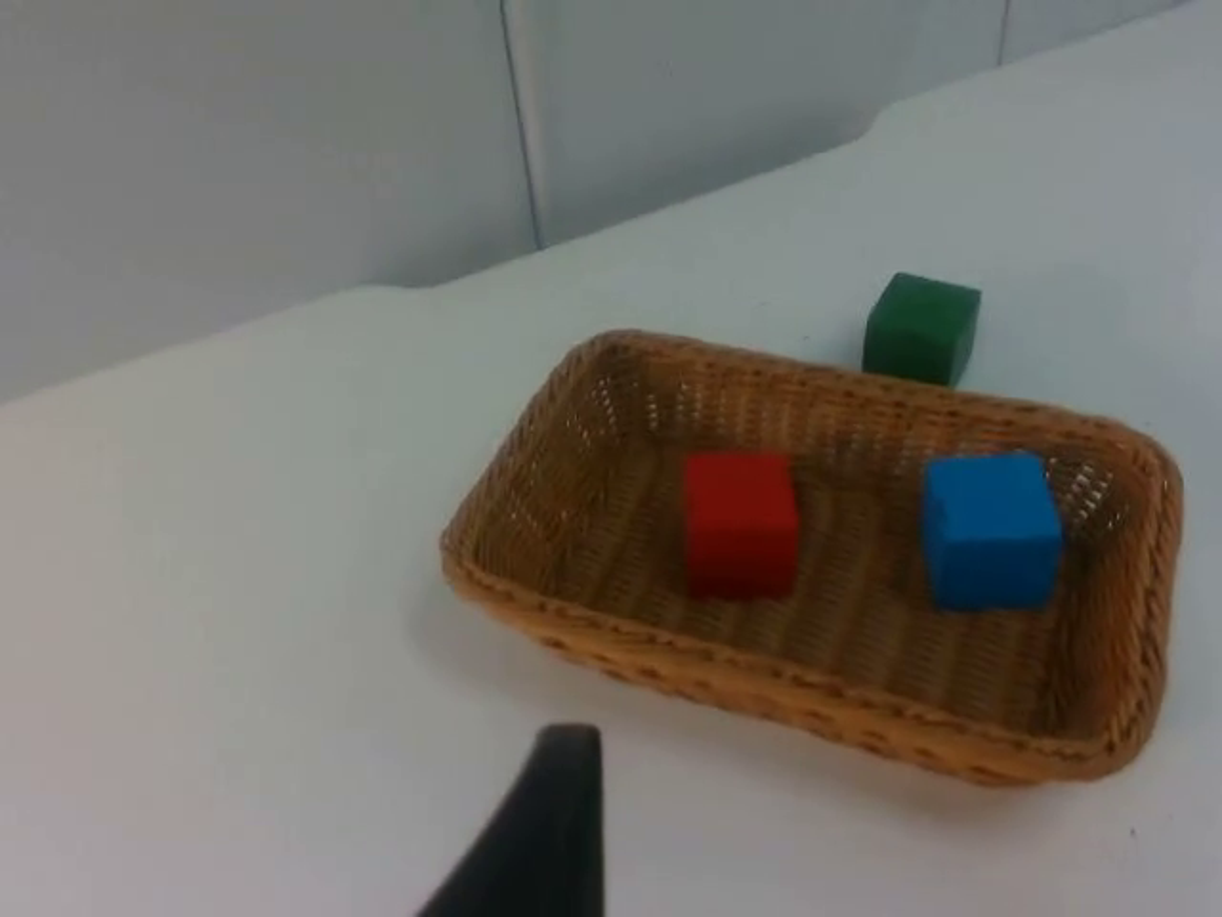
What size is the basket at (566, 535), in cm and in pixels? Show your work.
Actual size ≈ 29.4 cm
Edges: (470, 493), (1168, 623)
Size in the image = √((1168 − 470)² + (623 − 493)²) = 710 px
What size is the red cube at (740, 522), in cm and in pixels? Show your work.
Actual size ≈ 6.7 cm
Edges: (740, 453), (740, 598)
Size in the image = 598 − 453 = 145 px
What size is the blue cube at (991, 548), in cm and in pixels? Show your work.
Actual size ≈ 6.7 cm
Edges: (987, 456), (995, 607)
Size in the image = √((995 − 987)² + (607 − 456)²) = 151 px
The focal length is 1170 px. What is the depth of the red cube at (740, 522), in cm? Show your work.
Depth = focal length × actual size / size in the image = 1170 × 6.7 / 145 = 54.1 cm
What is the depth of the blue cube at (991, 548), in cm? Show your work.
Depth = focal length × actual size / size in the image = 1170 × 6.7 / 151 = 51.9 cm
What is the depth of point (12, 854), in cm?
49.0
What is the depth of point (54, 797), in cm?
51.0
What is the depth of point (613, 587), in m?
0.558
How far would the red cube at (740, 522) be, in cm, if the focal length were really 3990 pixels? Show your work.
Depth = focal length × actual size / size in the image = 3990 × 6.7 / 145 = 184.4 cm
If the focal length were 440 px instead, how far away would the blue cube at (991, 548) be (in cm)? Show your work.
Depth = focal length × actual size / size in the image = 440 × 6.7 / 151 = 19.5 cm
